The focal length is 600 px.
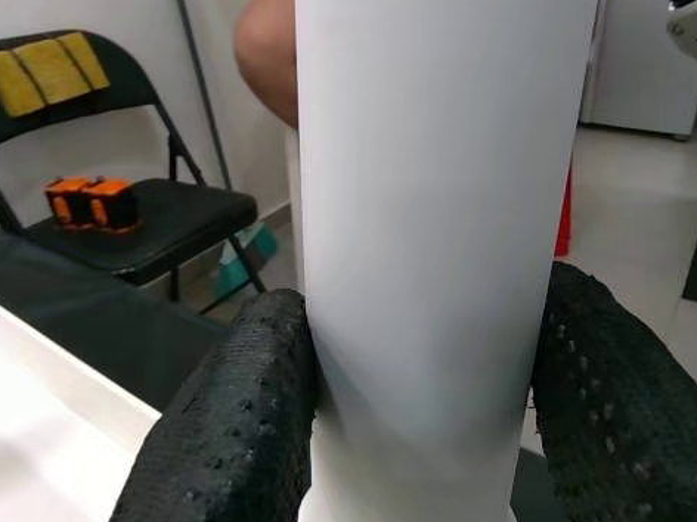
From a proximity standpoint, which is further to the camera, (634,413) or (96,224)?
(96,224)

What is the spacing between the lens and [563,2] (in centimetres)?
6.1

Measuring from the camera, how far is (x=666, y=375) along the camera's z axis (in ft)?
0.21

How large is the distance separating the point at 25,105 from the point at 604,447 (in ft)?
3.58

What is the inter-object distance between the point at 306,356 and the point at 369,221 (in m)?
0.03

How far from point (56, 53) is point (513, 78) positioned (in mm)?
1098

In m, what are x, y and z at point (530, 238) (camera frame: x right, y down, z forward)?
(0.022, -0.003, 0.071)

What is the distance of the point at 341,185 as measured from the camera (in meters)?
0.07

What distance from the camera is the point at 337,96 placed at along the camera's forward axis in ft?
0.22

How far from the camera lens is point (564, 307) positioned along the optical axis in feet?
0.26

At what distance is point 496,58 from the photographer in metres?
0.06

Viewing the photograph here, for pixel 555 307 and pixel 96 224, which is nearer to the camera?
pixel 555 307

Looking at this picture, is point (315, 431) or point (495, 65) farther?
point (315, 431)

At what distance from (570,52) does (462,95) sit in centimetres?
1.4

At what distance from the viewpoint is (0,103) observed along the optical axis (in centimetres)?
96.5

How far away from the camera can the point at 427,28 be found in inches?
2.34

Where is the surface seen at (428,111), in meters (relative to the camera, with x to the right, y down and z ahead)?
(0.008, -0.016, 0.062)
